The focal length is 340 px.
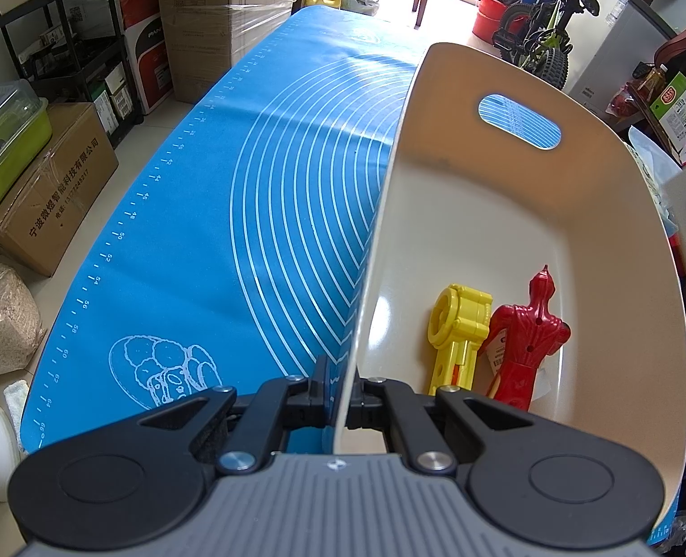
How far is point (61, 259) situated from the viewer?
0.642m

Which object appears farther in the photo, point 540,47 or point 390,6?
point 390,6

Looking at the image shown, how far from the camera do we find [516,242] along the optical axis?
272mm

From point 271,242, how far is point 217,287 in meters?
0.050

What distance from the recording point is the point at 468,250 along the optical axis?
258 millimetres

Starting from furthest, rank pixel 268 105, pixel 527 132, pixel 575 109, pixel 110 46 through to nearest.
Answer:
pixel 110 46, pixel 527 132, pixel 268 105, pixel 575 109

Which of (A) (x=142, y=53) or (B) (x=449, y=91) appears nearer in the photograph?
(B) (x=449, y=91)

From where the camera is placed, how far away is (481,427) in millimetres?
68

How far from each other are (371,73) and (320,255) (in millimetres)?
267

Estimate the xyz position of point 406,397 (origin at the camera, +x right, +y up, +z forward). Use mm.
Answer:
(18, -34, 91)

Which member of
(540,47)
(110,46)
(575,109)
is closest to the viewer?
(575,109)

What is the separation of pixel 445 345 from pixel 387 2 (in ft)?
7.384

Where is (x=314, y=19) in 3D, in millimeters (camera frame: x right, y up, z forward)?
(-43, 411, 412)

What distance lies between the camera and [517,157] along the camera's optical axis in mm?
263

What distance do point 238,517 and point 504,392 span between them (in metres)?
0.168

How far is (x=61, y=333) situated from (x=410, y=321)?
0.253m

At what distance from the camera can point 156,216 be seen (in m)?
0.229

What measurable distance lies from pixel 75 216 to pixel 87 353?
74.2 centimetres

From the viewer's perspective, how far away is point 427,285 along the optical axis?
0.238 metres

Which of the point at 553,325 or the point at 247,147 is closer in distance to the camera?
the point at 553,325

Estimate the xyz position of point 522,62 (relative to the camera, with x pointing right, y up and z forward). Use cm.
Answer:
(55.5, 67.2, 76.9)

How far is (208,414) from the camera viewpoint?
6.9cm

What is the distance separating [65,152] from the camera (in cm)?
54.5
